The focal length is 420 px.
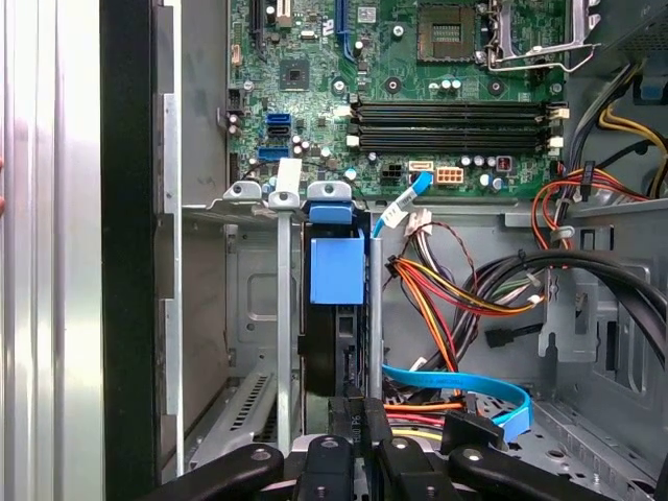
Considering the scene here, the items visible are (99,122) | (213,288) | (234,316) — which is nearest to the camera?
(99,122)

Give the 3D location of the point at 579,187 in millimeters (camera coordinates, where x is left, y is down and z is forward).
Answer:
(-159, -45, 263)

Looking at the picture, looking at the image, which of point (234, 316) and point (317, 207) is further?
point (234, 316)

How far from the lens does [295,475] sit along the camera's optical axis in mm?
101

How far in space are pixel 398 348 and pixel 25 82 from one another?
35.2 centimetres

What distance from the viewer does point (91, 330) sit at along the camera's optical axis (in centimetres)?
32.6

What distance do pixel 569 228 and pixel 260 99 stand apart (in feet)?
0.755

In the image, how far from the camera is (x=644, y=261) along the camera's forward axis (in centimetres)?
22.0

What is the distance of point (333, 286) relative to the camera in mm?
164

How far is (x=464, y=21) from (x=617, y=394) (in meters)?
0.266

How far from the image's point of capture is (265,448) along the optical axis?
105 mm

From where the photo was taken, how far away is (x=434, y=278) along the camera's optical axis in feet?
0.844

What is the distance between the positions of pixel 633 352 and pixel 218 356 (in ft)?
0.862

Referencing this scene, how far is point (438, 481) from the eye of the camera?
0.089 metres

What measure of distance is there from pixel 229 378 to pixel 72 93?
25.0 cm

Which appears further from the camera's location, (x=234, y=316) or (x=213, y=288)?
(x=234, y=316)

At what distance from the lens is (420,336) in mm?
315

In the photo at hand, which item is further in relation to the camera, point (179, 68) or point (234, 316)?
point (234, 316)

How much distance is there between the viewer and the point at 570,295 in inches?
10.28

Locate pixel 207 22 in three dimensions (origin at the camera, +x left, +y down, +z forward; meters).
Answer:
(0.080, -0.151, 0.262)

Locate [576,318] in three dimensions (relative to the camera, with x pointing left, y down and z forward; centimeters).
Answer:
(-15.6, 3.9, 26.2)

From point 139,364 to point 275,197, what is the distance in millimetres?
80

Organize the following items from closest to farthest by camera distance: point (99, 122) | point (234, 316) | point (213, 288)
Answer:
point (99, 122) < point (213, 288) < point (234, 316)
